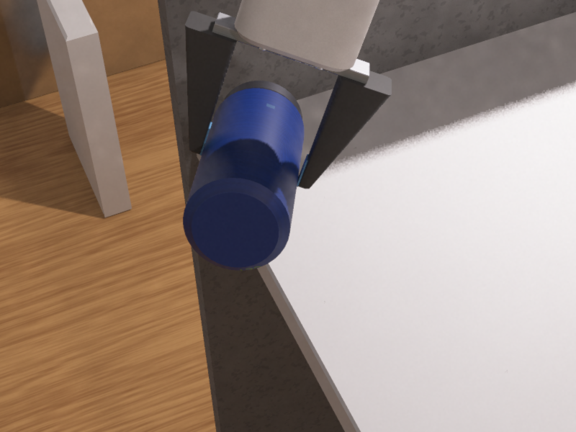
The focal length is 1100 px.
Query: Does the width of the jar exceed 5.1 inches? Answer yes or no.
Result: No.
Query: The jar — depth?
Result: About 24.1 inches.
